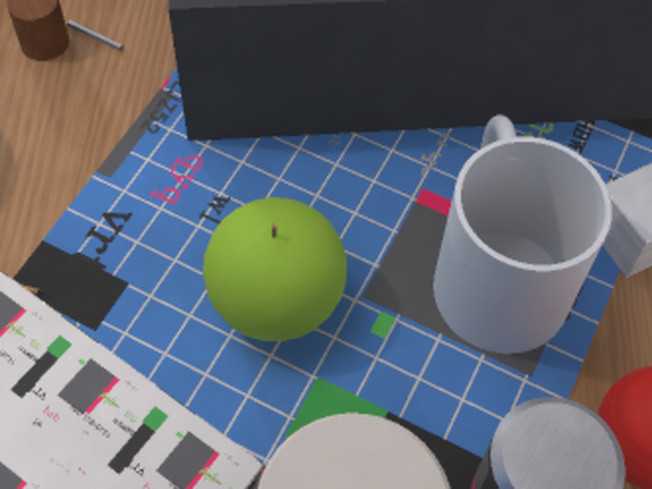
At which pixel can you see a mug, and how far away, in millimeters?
(521, 223), 603 millimeters

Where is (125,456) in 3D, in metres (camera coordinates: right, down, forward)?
(-0.091, 0.095, 0.484)

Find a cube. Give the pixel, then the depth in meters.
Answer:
[649,217], 0.578 meters

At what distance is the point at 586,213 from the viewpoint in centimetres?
54.8

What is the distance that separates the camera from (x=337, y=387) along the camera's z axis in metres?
0.570

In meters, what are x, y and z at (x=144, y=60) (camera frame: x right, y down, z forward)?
(-0.118, -0.121, 0.681)

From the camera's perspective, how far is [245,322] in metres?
0.541

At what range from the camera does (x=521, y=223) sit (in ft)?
1.978

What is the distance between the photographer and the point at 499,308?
0.538 metres

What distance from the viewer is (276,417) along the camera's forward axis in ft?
1.842

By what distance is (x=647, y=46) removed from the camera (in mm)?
600

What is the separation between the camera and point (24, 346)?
0.509 m

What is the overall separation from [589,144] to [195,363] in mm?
279
